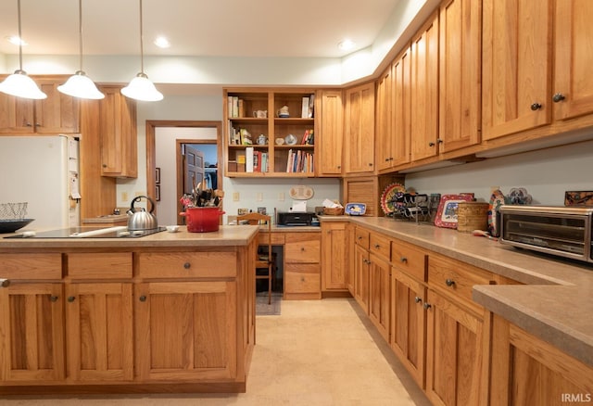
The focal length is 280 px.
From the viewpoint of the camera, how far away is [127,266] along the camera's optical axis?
1511 mm

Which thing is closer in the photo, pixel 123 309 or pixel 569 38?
pixel 569 38

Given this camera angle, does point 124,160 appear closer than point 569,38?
No

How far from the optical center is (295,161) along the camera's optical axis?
348 centimetres

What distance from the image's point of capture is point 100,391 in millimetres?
1607

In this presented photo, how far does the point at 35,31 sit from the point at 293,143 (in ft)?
9.15

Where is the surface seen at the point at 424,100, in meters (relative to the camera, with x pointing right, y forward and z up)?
(0.96, 2.09, 0.77)

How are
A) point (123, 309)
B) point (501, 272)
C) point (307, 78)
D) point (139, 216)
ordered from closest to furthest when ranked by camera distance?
point (501, 272) → point (123, 309) → point (139, 216) → point (307, 78)

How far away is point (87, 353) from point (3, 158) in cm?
253

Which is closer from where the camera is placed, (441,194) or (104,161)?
(441,194)

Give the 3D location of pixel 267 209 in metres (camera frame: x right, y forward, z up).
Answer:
(-0.39, 3.69, -0.09)

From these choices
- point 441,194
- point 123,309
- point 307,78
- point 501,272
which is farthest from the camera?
point 307,78

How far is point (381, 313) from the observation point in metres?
2.12

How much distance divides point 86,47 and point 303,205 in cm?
294

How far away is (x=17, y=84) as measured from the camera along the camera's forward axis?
1.71m

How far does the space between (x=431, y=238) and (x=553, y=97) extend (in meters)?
0.79

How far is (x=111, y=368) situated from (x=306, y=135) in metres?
2.85

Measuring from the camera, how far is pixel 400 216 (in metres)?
2.84

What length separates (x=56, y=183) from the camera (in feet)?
9.27

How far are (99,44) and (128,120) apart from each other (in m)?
0.82

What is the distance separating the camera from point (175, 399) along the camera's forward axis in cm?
159

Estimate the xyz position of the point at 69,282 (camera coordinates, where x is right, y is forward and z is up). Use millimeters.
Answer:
(-1230, 1515, -430)

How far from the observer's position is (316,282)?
3.17 metres
